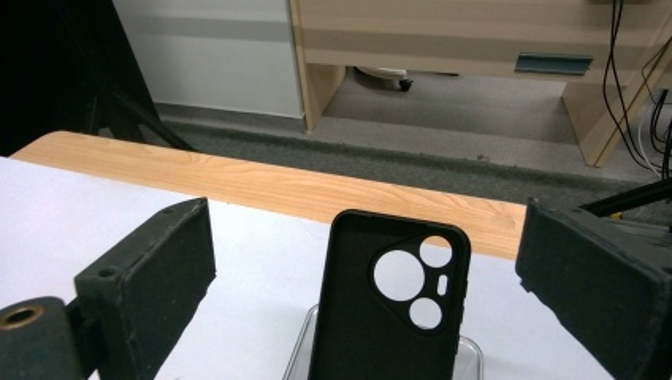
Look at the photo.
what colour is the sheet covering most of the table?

the sheet on the table is white.

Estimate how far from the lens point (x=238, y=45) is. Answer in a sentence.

Along the camera's viewing axis, point (x=238, y=45) is 138.7 cm out.

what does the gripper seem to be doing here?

it looks like it's lining up to grab the phone case standing between its open jaws.

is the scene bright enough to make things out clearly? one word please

yes

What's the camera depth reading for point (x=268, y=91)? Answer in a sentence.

From where the picture was taken, point (x=268, y=91) is about 151.0 cm away.

